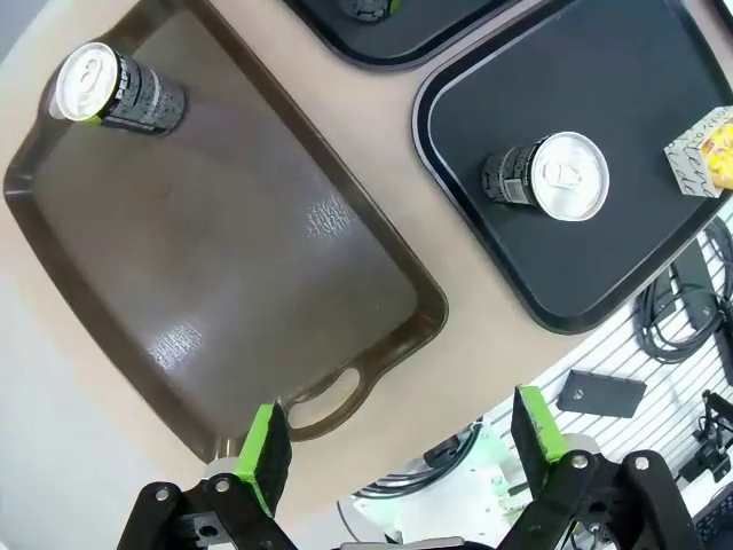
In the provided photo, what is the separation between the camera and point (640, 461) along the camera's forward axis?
0.084m

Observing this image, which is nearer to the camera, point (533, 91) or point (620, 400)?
point (533, 91)

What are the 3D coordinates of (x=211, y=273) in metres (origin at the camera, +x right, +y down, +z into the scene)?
(-0.135, -0.007, 0.346)

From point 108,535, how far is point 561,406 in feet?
2.334

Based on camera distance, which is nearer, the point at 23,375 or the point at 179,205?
the point at 179,205

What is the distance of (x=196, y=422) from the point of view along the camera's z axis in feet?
1.259

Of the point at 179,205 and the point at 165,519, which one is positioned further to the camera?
the point at 179,205

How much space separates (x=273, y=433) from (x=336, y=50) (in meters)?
0.288

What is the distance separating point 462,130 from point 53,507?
767mm

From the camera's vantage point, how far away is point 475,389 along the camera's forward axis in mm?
376

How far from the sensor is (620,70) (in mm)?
294

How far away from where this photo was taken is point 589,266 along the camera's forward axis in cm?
34.0

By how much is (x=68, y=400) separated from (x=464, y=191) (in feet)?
1.605

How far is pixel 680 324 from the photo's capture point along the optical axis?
0.507 metres

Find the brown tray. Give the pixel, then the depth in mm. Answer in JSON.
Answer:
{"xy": [228, 265], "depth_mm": 344}

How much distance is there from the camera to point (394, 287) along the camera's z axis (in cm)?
34.6

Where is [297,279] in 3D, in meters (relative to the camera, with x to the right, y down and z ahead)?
(-0.058, -0.001, 0.346)

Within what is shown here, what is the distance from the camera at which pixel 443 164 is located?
0.321 meters
